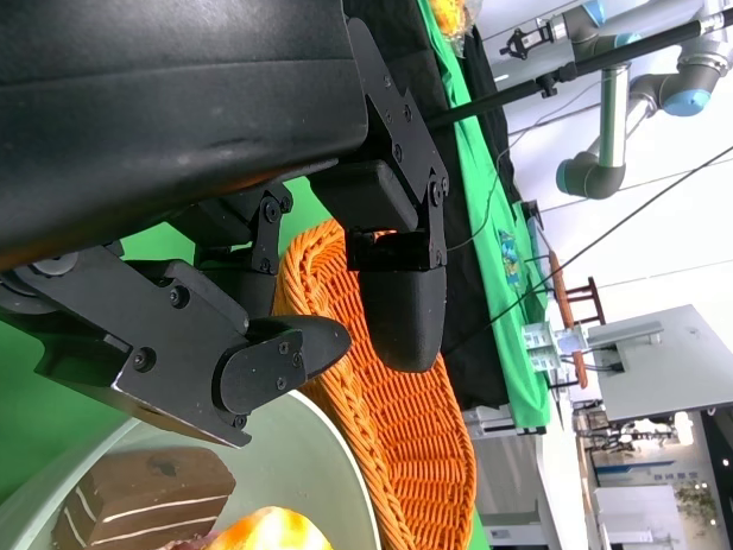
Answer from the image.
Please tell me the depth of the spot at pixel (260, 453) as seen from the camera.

24.1 cm

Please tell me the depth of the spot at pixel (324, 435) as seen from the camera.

23.5 cm

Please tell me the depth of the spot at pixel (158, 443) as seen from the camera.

21.4 cm

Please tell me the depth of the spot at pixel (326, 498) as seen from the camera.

24.7 cm

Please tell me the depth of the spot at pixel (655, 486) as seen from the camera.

565.2 cm

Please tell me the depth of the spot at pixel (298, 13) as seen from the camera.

7.7 cm

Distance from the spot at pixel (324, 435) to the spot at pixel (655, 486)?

700.1 cm

